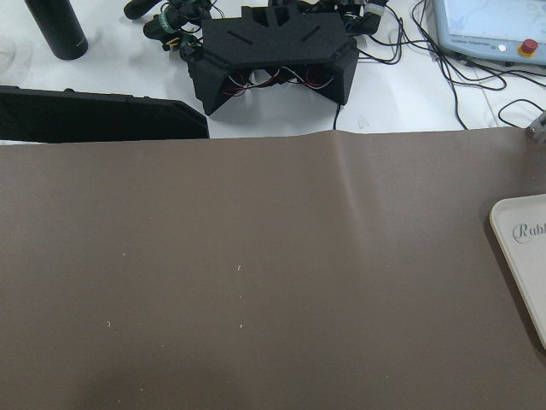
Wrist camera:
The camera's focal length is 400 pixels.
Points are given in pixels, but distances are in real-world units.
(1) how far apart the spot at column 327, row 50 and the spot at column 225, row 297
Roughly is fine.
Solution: That's roughly 43 centimetres.
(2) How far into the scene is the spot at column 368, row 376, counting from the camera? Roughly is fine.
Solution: 45 centimetres, roughly.
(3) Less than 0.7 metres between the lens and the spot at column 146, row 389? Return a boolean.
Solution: true
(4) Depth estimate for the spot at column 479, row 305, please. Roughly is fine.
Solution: About 49 centimetres from the camera.
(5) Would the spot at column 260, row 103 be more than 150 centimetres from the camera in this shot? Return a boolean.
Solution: false
